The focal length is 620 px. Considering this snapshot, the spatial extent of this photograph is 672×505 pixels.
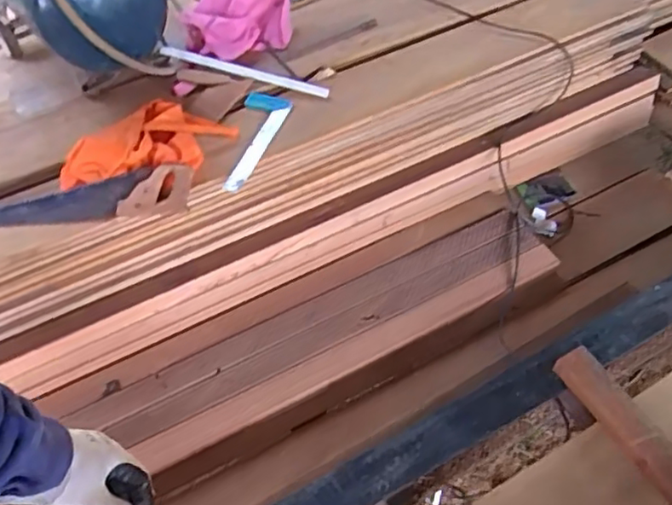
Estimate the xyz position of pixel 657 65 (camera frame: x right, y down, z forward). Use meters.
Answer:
(0.974, -0.562, 1.883)

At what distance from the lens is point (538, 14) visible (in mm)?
1647

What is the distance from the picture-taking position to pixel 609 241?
161.2cm

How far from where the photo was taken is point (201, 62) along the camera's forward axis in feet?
5.21

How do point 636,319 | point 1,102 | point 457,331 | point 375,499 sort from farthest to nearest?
1. point 1,102
2. point 457,331
3. point 636,319
4. point 375,499

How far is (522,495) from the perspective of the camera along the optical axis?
1151 millimetres

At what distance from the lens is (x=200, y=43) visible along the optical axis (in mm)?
1679

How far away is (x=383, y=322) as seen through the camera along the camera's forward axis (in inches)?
57.64

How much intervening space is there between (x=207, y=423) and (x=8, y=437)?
0.95 metres

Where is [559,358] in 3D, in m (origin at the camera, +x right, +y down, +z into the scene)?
(0.473, 0.225, 1.283)

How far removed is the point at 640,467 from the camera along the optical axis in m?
1.12

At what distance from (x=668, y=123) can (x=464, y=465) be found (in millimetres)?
1252

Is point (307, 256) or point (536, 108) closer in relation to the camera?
point (307, 256)

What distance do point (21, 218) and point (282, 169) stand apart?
0.56 m

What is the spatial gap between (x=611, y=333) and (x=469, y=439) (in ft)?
1.31

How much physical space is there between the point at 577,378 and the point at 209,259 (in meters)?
0.88

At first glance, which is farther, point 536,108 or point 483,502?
point 536,108

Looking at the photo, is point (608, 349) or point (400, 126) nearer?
point (608, 349)

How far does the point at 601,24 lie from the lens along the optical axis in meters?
1.63

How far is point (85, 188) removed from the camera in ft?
4.38

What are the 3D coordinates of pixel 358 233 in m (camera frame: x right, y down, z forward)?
(0.057, -0.046, 1.552)

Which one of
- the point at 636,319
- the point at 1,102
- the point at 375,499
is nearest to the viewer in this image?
the point at 375,499

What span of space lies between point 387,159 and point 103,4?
0.73 meters
